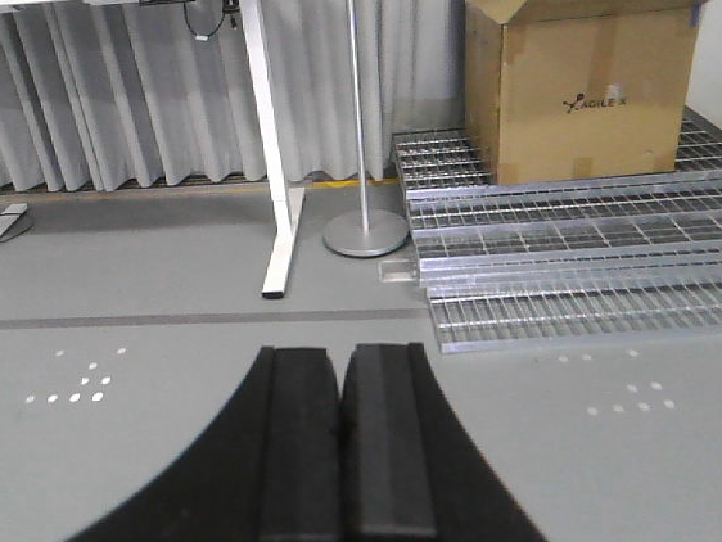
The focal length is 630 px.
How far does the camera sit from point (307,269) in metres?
1.86 meters
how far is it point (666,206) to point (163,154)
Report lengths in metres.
1.64 meters
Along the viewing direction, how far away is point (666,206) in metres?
1.72 meters
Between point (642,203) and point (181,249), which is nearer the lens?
Point (642,203)
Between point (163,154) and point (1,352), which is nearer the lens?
Point (1,352)
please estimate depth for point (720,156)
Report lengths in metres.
1.83 meters
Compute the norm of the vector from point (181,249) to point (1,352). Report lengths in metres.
0.58 meters
